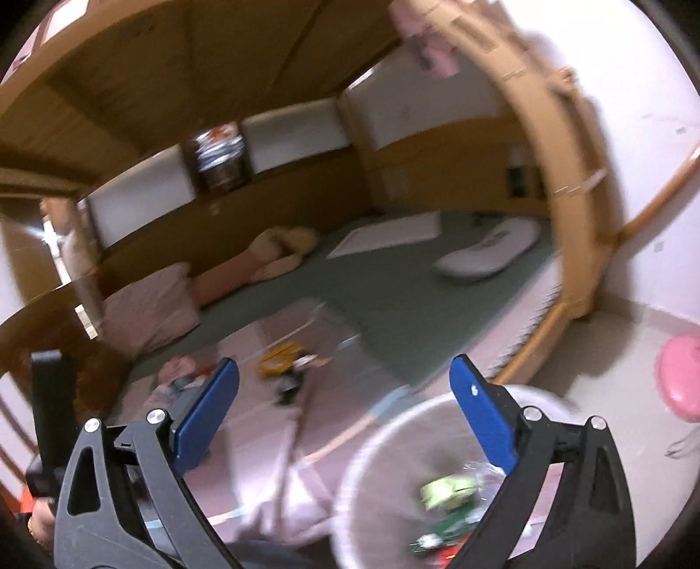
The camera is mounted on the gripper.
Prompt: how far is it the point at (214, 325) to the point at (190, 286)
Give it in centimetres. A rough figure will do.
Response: 35 cm.

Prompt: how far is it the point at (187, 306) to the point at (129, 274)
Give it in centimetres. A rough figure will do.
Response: 66 cm.

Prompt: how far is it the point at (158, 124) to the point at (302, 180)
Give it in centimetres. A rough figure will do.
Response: 97 cm.

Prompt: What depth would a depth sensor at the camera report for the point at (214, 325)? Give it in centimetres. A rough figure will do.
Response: 92 cm.

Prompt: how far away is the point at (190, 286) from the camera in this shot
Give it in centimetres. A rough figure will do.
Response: 113 cm.

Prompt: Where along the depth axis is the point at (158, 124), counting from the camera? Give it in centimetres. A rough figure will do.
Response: 88 cm.

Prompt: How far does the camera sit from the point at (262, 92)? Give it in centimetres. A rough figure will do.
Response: 110 cm.

